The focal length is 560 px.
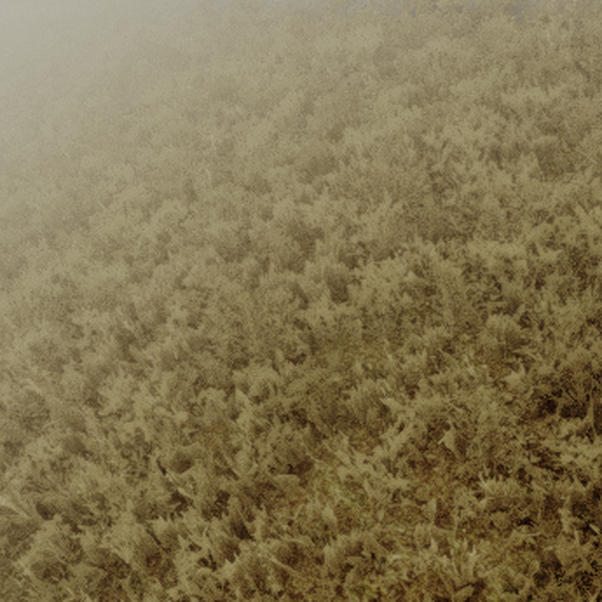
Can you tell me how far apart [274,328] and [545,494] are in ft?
7.22

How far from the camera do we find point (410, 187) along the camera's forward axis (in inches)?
237

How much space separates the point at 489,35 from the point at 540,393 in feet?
16.1

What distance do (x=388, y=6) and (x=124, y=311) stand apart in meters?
7.24

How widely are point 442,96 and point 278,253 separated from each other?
3264 millimetres

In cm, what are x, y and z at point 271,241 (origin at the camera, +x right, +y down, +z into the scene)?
(-35, -65, 593)

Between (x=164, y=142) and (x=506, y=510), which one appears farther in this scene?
(x=164, y=142)

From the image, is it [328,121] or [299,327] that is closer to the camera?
[299,327]

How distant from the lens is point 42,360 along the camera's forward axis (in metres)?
5.91

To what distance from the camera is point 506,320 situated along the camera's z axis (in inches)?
178

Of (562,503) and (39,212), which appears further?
(39,212)

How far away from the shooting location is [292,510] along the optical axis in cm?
417

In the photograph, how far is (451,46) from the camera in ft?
25.3

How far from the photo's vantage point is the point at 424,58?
25.8ft

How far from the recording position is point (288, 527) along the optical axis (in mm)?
4022

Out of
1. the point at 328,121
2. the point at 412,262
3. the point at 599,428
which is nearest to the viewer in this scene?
the point at 599,428

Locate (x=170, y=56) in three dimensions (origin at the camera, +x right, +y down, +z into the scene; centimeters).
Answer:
(-292, -544, 1172)

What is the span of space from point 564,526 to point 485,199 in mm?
2614

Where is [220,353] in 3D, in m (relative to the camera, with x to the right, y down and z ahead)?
(-0.76, 0.46, 5.09)

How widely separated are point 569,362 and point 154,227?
4516 millimetres

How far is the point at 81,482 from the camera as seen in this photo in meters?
4.41

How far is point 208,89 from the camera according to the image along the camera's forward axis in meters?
8.86

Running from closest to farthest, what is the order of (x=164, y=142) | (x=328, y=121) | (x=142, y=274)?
(x=142, y=274) < (x=328, y=121) < (x=164, y=142)
